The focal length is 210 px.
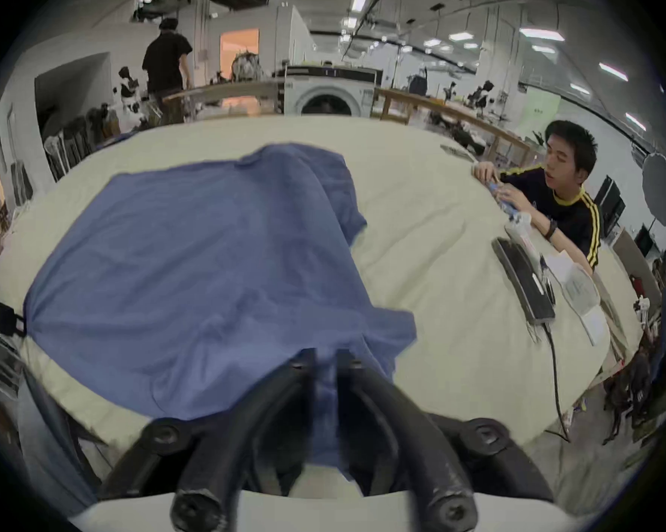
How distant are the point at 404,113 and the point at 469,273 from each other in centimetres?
263.5

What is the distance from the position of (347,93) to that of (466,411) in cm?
157.2

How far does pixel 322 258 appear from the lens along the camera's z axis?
0.227m

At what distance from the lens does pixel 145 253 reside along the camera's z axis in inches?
8.66

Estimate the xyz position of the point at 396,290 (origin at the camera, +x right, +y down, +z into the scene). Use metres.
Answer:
(0.069, 0.027, 0.225)

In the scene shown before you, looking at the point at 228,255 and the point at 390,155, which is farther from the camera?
the point at 390,155

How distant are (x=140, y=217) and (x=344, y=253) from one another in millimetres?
354

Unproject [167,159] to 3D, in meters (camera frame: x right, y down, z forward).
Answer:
(-0.462, -0.296, 0.424)

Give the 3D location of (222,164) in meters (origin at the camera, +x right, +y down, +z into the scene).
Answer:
(-0.233, -0.216, 0.378)

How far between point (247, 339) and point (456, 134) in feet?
14.991

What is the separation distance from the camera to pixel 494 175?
511 mm

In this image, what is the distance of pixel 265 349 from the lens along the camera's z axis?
15.1cm

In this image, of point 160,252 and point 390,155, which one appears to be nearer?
point 160,252

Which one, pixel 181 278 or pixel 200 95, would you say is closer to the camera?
pixel 181 278

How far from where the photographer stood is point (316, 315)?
6.84 inches

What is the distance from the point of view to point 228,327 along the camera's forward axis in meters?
0.162

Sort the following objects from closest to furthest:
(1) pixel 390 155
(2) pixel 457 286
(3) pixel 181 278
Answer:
(3) pixel 181 278 → (2) pixel 457 286 → (1) pixel 390 155

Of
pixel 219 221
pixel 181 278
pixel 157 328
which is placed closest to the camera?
pixel 157 328

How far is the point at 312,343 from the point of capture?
15.6cm

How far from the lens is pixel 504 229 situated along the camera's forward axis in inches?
13.52

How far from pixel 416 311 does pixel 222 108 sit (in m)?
2.267

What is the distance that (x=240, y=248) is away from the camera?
9.69 inches

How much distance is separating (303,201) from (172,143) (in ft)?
2.191
